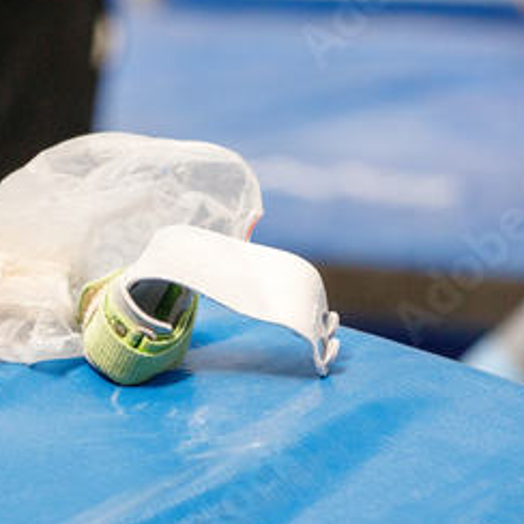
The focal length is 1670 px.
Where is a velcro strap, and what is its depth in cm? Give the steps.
Location: (170, 293)
Endpoints: (80, 316), (323, 286)
Size in pixels = √((323 − 80)² + (316 − 286)²) = 245 px
Real size ≈ 14.5 cm
Distance = focal length × real size / size in pixels = 1670 × 14.5 / 245 = 98.8 cm
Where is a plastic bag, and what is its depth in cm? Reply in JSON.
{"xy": [33, 250], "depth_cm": 105.2}
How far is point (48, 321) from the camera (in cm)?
102.6
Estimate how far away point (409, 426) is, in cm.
96.4
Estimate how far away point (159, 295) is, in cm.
101.2
